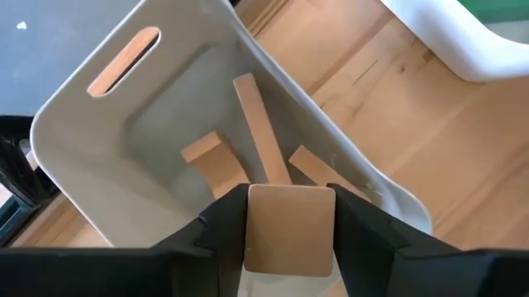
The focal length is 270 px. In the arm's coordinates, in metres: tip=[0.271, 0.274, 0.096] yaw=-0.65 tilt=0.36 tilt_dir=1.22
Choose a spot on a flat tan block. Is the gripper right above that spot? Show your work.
Flat tan block: pixel (288, 228)
Going straight down, the gripper lands at: (291, 197)
Offset right in the picture ≈ 0.000 m
Offset up in the picture ≈ -0.006 m
Picture right, in the arm's axes = (cos(yaw), sin(yaw)) = (cos(-0.65), sin(-0.65)) = (0.796, -0.605)
Picture up, in the arm's axes = (-sin(yaw), cos(yaw)) = (0.605, 0.796)
Move = offset right × picture right + offset up × picture up = 0.000 × (0.796, -0.605) + (-0.006) × (0.605, 0.796) = (-0.004, -0.005) m
Goal = tip + move = (0.271, 0.274) + (-0.004, -0.005) = (0.267, 0.269) m
Distance to move = √((-0.004)² + (-0.005)²) = 0.006 m
Lined up (within 0.02 m)? 0.006 < 0.02, so yes
